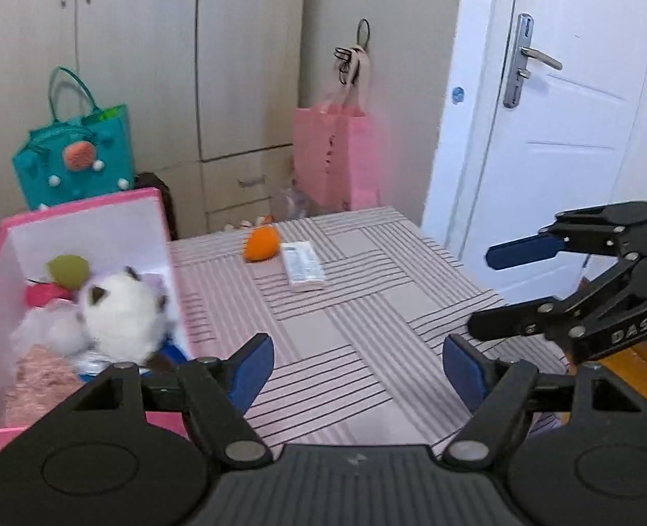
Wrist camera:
Q1. Checking: how far is the white tissue pack at column 302, row 267 from my camera right now? Answer in a sentence.
A1. The white tissue pack at column 302, row 267 has a depth from the camera of 17.7 inches.

Q2. From where this photo was taken, how far away is the white door at column 554, row 115? Answer in a sentence.
A2. The white door at column 554, row 115 is at a depth of 31.3 inches.

Q3. Do you think the pink paper bag at column 332, row 156 or the teal bag at column 72, row 161 is closer to the camera? Answer in a sentence.
A3. Of the pink paper bag at column 332, row 156 and the teal bag at column 72, row 161, the camera is closer to the teal bag.

Q4. How far into the scene is the white plush cat at column 120, row 314, counting from the camera? Answer in a sentence.
A4. The distance from the camera to the white plush cat at column 120, row 314 comes out to 11.3 inches.

Q5. Guess how far the striped table at column 350, row 345 is from the lens. Answer in a sentence.
A5. The photo places the striped table at column 350, row 345 at a depth of 15.0 inches.

Q6. the orange soft toy at column 262, row 243 vs pixel column 231, row 328, which is further away
Answer in a sentence.
A6. Of the two, the orange soft toy at column 262, row 243 and pixel column 231, row 328, the farther is the orange soft toy at column 262, row 243.

Q7. Is pixel column 412, row 269 in front of pixel column 349, row 330, as seen from the camera? Reply YES or NO.
A7. NO

